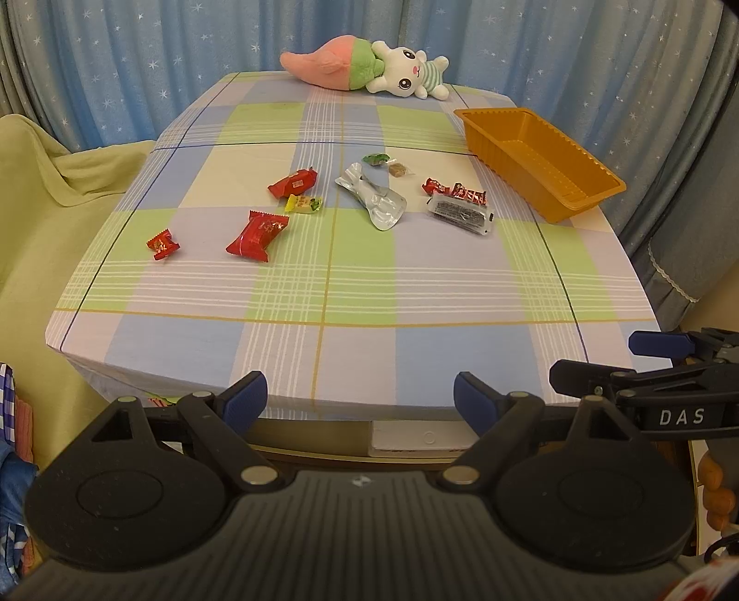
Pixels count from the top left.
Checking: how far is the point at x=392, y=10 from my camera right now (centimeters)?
65.8 cm
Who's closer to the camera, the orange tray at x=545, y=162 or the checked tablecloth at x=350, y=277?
the checked tablecloth
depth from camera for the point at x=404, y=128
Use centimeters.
59.1 cm
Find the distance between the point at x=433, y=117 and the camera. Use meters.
0.634 m
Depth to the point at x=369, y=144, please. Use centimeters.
54.4 cm
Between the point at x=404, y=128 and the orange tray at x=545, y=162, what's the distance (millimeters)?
283 mm
